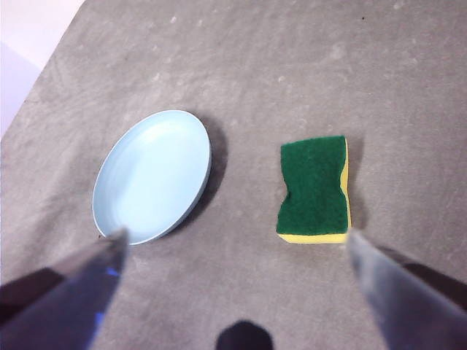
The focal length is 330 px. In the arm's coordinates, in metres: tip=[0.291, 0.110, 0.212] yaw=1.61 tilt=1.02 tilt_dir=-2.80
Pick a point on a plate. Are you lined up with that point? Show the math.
Plate: pixel (153, 175)
Where the gripper would land if it went straight down: (339, 320)
Gap right in the picture ≈ -0.228 m
Gap up in the picture ≈ 0.206 m
Picture right, in the arm's axes = (cos(yaw), sin(yaw)) = (cos(1.61), sin(1.61)) = (-0.039, 0.999)
Picture up, in the arm's axes = (-sin(yaw), cos(yaw)) = (-0.999, -0.039)
Move = gap right * picture right + gap up * picture up = -0.228 * (-0.039, 0.999) + 0.206 * (-0.999, -0.039) = (-0.197, -0.236) m
New position = tip + move = (0.291, 0.110) + (-0.197, -0.236) = (0.094, -0.126) m
Distance to move = sqrt((-0.197)^2 + (-0.236)^2) = 0.307 m
Lined up (within 0.02 m)? 0.307 >= 0.02, so no
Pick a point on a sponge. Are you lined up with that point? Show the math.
Sponge: pixel (314, 215)
Where the gripper would land if it went straight down: (339, 320)
Gap right in the picture ≈ -0.002 m
Gap up in the picture ≈ 0.084 m
Picture right, in the arm's axes = (cos(yaw), sin(yaw)) = (cos(1.61), sin(1.61)) = (-0.039, 0.999)
Picture up, in the arm's axes = (-sin(yaw), cos(yaw)) = (-0.999, -0.039)
Move = gap right * picture right + gap up * picture up = -0.002 * (-0.039, 0.999) + 0.084 * (-0.999, -0.039) = (-0.084, -0.005) m
New position = tip + move = (0.291, 0.110) + (-0.084, -0.005) = (0.207, 0.105) m
Distance to move = sqrt((-0.084)^2 + (-0.005)^2) = 0.084 m
Lined up (within 0.02 m)? 0.084 >= 0.02, so no
